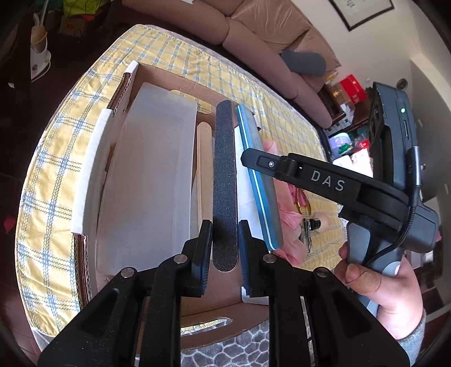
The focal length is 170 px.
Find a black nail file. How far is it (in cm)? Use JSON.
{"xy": [224, 175], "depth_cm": 13.8}
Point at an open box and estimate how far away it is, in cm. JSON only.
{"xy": [84, 180], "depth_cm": 7.7}
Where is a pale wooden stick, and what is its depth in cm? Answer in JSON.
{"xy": [203, 157], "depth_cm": 20.4}
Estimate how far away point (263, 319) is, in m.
0.12
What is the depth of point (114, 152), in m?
0.11
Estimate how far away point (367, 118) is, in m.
1.70
